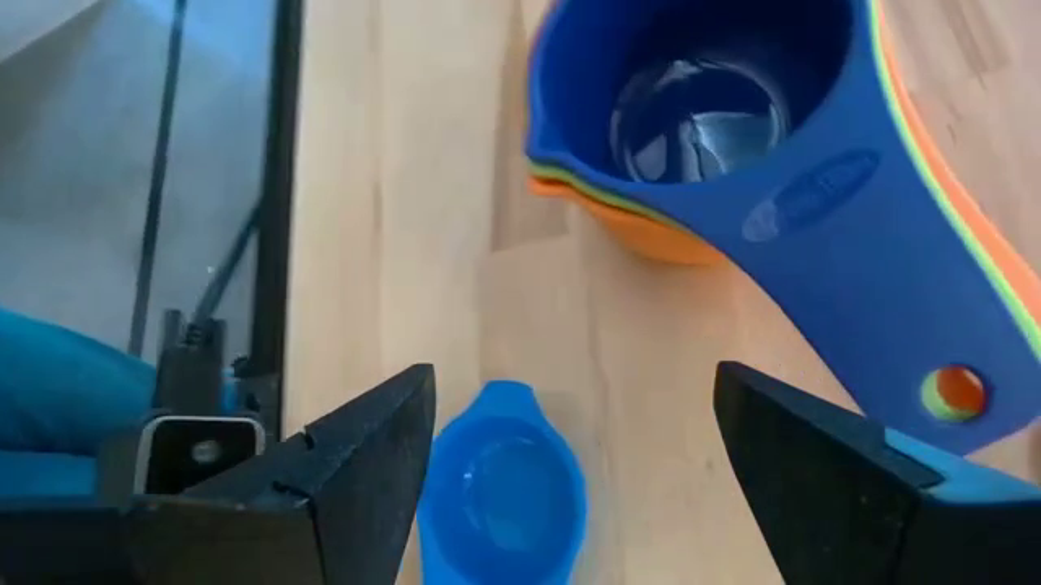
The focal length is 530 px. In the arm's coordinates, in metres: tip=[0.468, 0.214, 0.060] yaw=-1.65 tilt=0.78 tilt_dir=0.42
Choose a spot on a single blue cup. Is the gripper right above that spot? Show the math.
Single blue cup: at (506, 498)
Going straight down, the gripper lands at: (651, 410)
Gap right in the picture: about -0.043 m
Gap up in the picture: about -0.026 m
Picture right, in the arm's axes = (cos(yaw), sin(yaw)) = (cos(-1.65), sin(-1.65)) = (-0.079, -0.997)
Picture up, in the arm's axes = (-sin(yaw), cos(yaw)) = (0.997, -0.079)
Move = gap right * picture right + gap up * picture up = -0.043 * (-0.079, -0.997) + (-0.026) * (0.997, -0.079) = (-0.023, 0.045) m
Goal = tip + move = (0.468, 0.214) + (-0.023, 0.045) = (0.445, 0.259) m
Distance to move = sqrt((-0.023)^2 + 0.045^2) = 0.051 m
Lined up (within 0.02 m)? 0.051 >= 0.02, so no
